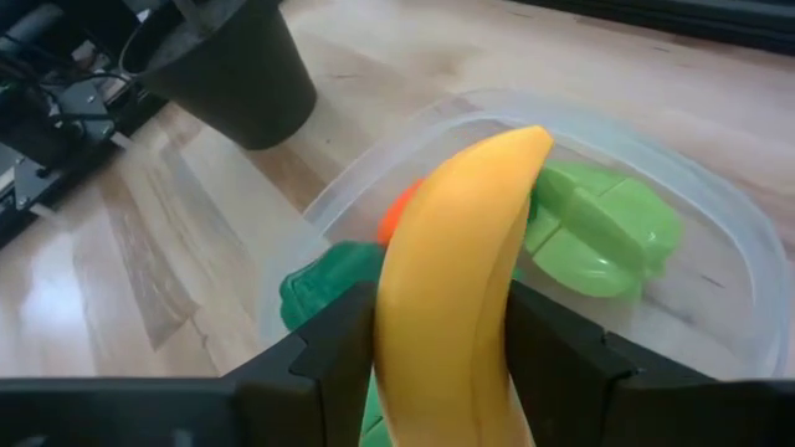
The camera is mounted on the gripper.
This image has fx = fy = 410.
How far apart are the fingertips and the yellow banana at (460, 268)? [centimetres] about 2.5 cm
